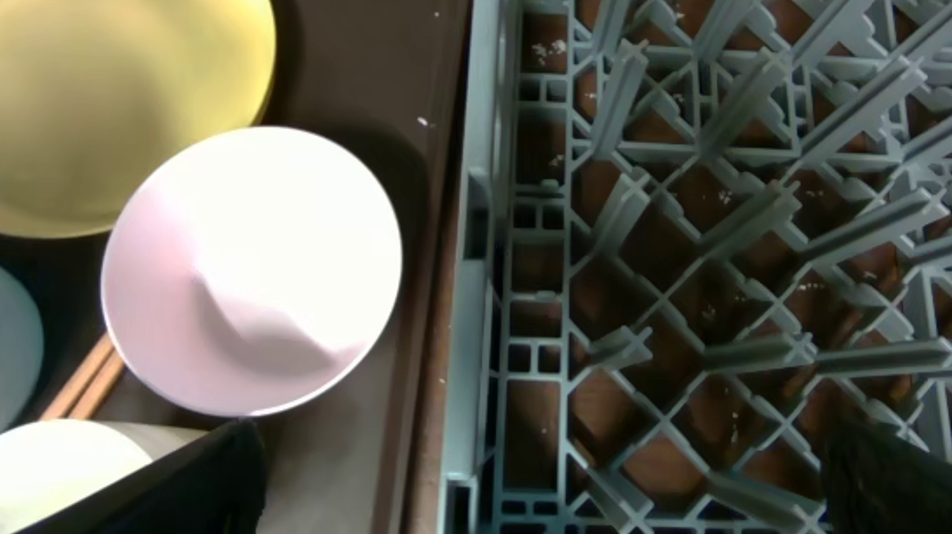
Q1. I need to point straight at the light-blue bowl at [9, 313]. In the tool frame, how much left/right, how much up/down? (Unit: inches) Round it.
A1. 9 inches left and 2 inches down

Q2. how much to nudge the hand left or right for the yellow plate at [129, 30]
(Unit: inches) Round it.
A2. 9 inches left

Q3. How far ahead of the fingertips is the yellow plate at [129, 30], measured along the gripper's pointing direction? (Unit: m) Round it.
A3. 0.25 metres

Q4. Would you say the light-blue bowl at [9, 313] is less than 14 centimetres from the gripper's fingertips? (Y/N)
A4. N

